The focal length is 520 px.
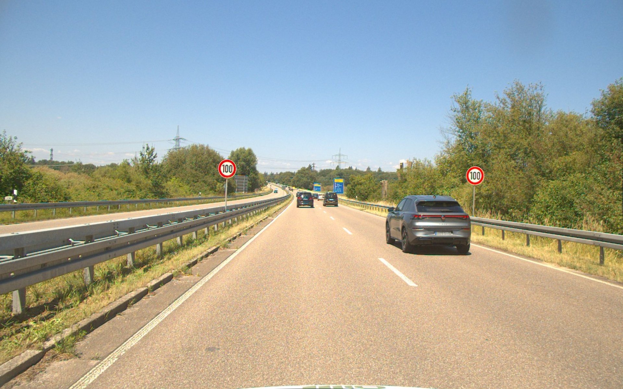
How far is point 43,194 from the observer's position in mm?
31364

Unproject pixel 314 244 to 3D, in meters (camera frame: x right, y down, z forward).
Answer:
(-0.07, 1.56, 16.12)

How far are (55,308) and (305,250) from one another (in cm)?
853

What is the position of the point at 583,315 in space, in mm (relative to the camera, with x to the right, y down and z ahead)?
(3439, 1524, 6746)

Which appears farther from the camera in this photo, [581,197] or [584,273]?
[581,197]

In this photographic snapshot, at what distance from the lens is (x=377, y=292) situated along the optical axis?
27.0ft

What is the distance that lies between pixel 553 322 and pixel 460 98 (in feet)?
119

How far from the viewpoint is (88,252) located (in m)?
7.16

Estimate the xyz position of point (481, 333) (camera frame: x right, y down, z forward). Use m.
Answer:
(1.84, 1.51, 5.83)

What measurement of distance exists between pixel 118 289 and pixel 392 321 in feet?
12.7

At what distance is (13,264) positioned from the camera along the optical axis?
6457mm

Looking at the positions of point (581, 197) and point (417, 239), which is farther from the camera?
point (581, 197)

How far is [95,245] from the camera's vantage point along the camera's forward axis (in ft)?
24.4

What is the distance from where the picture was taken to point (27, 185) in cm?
3154

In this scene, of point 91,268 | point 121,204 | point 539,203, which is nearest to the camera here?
point 91,268

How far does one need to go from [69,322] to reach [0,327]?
2.11ft

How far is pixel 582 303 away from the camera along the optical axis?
7.54 metres

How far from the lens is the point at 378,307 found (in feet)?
23.3

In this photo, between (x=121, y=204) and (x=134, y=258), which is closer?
(x=134, y=258)

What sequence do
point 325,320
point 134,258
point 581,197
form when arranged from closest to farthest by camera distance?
point 325,320, point 134,258, point 581,197

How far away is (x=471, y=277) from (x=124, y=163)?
48115mm

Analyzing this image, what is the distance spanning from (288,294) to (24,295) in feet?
11.6

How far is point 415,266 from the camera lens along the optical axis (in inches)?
448
